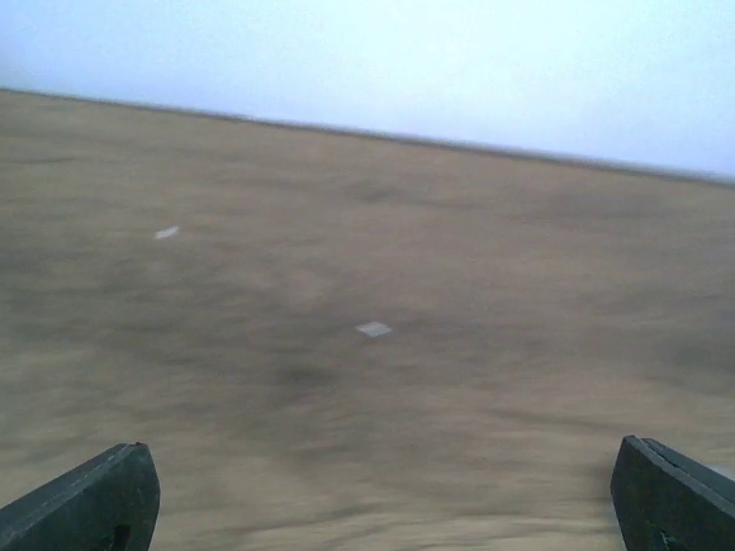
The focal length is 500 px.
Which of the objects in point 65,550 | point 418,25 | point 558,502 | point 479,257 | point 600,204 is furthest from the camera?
point 600,204

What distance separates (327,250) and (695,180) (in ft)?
1.430

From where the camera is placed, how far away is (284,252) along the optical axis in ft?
1.317

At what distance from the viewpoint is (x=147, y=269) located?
14.76 inches

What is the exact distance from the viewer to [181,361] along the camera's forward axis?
0.328 meters

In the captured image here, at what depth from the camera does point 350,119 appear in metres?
0.534

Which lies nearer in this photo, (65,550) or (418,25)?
(65,550)

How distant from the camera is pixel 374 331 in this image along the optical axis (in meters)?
0.362

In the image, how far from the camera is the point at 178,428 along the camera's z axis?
0.983ft

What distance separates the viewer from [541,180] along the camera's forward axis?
50.8cm

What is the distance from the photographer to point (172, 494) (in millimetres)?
275

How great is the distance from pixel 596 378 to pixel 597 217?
18.9 centimetres

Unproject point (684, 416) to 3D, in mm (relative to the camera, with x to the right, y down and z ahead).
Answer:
(229, 101, 345)

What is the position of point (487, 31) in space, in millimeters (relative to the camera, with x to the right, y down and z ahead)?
(110, -225, 457)

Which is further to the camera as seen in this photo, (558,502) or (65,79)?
(65,79)

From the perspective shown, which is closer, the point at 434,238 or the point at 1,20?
the point at 434,238

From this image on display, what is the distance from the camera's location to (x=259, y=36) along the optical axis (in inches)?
18.47

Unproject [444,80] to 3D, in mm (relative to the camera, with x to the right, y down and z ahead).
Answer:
(77, -194, 495)

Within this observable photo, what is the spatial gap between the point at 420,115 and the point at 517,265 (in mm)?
203

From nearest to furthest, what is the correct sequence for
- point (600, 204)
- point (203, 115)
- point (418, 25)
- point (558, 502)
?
point (558, 502)
point (418, 25)
point (600, 204)
point (203, 115)

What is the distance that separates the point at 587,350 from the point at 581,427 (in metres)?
0.067

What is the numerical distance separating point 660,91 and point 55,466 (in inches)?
23.54

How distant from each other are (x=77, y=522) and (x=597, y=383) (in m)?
0.355
